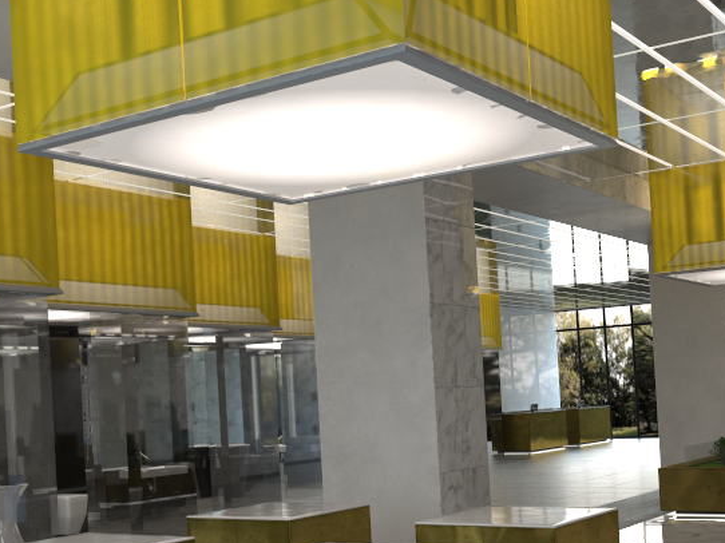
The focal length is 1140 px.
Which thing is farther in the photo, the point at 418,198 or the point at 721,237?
the point at 721,237

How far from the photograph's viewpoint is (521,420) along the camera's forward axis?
142 feet

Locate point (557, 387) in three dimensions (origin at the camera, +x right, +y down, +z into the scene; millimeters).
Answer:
(8745, 5377, 53747)

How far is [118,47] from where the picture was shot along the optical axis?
24.5 feet

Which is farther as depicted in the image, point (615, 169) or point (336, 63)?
point (615, 169)

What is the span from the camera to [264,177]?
9.58 m

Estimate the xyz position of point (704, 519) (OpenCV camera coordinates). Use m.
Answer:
(5.61, 4.17, 19.69)

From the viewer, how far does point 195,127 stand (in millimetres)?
7746

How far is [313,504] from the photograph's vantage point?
12.2 m

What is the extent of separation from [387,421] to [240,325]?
32.8 feet

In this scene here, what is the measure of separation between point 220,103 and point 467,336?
7875mm

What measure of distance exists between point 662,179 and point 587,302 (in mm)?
30118

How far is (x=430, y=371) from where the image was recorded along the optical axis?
536 inches

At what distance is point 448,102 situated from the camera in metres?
7.65

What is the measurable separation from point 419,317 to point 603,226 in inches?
399

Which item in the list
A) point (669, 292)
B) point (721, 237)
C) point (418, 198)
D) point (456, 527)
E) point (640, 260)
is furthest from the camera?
point (640, 260)

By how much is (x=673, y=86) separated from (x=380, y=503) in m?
6.23

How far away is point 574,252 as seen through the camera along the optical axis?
31.5m

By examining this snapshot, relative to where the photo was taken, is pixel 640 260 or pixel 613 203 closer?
pixel 613 203

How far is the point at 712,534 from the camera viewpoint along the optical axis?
58.1ft

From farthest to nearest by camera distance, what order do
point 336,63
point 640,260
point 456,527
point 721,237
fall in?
1. point 640,260
2. point 721,237
3. point 456,527
4. point 336,63

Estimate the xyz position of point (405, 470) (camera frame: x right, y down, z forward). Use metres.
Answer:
(0.50, 2.38, 13.67)

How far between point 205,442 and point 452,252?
50.2 feet
